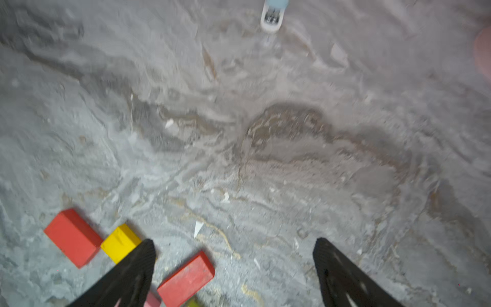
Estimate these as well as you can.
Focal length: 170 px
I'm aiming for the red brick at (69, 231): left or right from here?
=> left
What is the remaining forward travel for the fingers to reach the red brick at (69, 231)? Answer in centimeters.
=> It's 8 cm.
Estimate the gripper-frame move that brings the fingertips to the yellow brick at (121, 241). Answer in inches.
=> Go 5 in left, 4 in down and 3 in forward.
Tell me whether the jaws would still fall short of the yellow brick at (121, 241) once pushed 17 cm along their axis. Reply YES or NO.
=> NO
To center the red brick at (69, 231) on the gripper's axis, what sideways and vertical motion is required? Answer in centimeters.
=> To line the gripper up with the red brick at (69, 231) in its own frame, it should move 20 cm left and 8 cm down.
